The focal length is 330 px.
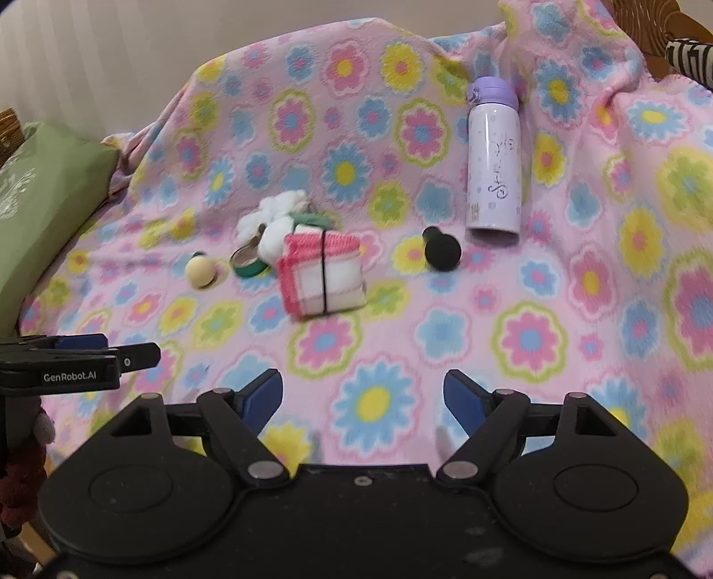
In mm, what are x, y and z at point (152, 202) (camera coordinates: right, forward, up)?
(-362, 466, 158)

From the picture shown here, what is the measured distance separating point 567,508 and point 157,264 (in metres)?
0.52

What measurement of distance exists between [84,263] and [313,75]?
1.501 ft

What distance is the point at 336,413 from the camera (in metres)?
0.24

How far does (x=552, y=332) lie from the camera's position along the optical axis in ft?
0.81

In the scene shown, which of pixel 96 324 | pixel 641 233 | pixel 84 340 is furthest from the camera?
pixel 96 324

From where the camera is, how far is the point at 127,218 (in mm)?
450

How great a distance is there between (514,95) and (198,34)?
46.6 cm

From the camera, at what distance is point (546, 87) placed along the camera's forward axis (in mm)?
267

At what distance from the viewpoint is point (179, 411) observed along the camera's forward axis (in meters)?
0.08

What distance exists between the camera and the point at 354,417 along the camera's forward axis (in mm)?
233

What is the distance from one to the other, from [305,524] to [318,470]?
1.4 centimetres

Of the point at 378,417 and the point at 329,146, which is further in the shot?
the point at 329,146

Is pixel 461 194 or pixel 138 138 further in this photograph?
pixel 138 138

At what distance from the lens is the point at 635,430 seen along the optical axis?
16.2 centimetres

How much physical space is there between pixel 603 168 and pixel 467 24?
0.26m

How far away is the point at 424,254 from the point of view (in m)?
0.36

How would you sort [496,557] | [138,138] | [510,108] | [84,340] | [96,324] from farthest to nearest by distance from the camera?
[138,138], [96,324], [510,108], [84,340], [496,557]

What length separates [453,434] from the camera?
0.21m

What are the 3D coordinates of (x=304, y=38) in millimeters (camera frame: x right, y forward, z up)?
(-76, 323, 325)

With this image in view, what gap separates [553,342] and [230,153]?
45.4 centimetres

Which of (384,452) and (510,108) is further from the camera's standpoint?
(510,108)

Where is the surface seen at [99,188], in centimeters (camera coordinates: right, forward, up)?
(-48.6, 44.0, 19.6)
